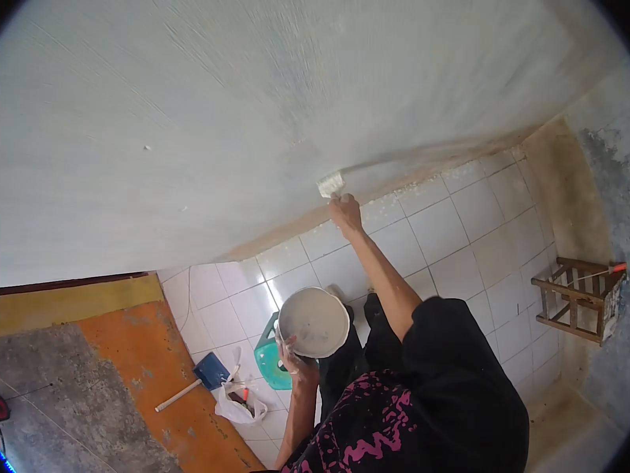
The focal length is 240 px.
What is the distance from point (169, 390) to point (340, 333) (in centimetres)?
134.7

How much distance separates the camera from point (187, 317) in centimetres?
143.7

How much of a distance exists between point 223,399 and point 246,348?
0.394 m

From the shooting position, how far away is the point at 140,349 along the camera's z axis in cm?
106.6

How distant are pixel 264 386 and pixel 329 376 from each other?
99.4 cm

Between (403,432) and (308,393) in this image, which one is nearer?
(403,432)

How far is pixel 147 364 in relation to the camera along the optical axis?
1063mm

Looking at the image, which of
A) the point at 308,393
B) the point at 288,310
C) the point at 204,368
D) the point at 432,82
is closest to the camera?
the point at 432,82

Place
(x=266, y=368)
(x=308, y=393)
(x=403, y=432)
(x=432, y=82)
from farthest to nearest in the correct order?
(x=266, y=368) > (x=308, y=393) > (x=432, y=82) > (x=403, y=432)

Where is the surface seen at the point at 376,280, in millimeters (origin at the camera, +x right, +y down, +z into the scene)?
(118, 83, 448)

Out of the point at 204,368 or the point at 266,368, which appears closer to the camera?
the point at 266,368

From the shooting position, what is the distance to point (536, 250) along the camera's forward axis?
105.1cm

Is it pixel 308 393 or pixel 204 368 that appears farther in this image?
pixel 204 368

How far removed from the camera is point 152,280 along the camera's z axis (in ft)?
4.666

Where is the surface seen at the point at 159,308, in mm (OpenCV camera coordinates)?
(-1086, 497, 1386)

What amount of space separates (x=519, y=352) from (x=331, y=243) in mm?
1426

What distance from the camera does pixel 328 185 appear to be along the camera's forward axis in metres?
0.601

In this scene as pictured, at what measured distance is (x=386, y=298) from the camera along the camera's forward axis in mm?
434

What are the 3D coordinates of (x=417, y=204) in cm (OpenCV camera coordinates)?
(55.3, -17.4, 122.2)

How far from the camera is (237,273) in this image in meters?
1.428

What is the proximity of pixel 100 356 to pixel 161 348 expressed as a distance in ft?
1.608

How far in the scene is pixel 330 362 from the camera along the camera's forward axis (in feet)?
2.230

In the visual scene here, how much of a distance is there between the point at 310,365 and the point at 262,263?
3.340 feet
